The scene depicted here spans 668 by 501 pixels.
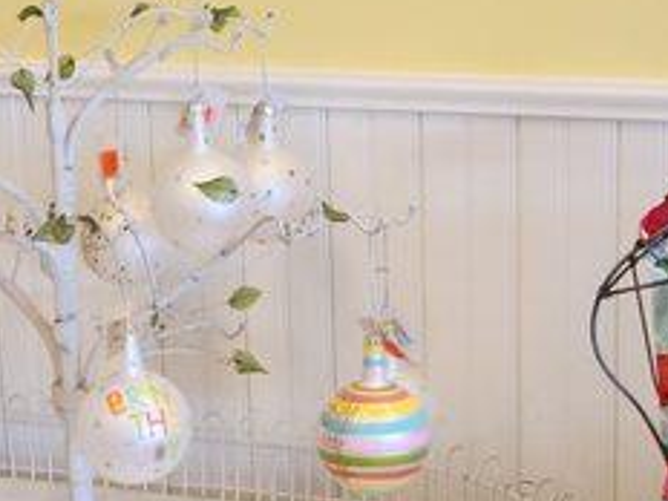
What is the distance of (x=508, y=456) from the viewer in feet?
5.41

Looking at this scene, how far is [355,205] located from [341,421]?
29 cm

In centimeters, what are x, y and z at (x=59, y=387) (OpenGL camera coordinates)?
(-21, -11, -145)

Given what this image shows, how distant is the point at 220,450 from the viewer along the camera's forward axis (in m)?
1.75

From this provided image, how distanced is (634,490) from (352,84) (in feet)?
1.40

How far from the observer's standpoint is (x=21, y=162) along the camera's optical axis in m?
1.76

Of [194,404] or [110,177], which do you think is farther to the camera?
[194,404]

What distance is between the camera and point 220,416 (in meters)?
1.74

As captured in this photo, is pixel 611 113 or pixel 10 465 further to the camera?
pixel 10 465

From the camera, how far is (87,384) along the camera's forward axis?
56.7 inches

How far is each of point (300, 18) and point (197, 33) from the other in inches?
8.5

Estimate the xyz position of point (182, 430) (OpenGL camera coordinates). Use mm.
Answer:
(-110, -131, -1351)

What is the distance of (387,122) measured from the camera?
5.26ft

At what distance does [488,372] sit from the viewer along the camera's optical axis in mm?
1629

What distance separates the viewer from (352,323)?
5.48 feet

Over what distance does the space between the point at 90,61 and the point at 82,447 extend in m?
0.45

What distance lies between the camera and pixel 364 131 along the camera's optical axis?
63.5 inches

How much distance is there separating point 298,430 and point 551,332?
0.27 metres

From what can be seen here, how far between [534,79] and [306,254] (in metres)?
0.27

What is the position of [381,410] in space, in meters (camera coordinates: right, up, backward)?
(0.04, -0.12, -1.40)

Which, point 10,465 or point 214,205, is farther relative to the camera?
point 10,465
